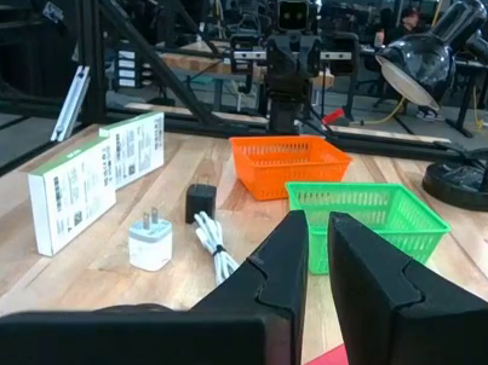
Starting from the white charger block seen at <150, 245>, which way in the image do you go to reach the orange basket seen at <271, 168>: up or down? Format: JSON
Answer: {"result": "up"}
If the white charger block seen at <150, 245> marks the destination, how far should the black adapter-like block seen at <201, 192> travel left/right, up/down and forward/back as the camera sees it? Give it in centimeters. Use signs: + is right and down and forward. Format: JSON
Answer: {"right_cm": -2.7, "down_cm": 4.3, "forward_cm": -9.3}
Could you check if the white charger block seen at <150, 245> is to the left or right of the orange basket seen at <271, 168> in this image? Format: JSON
Answer: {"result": "left"}
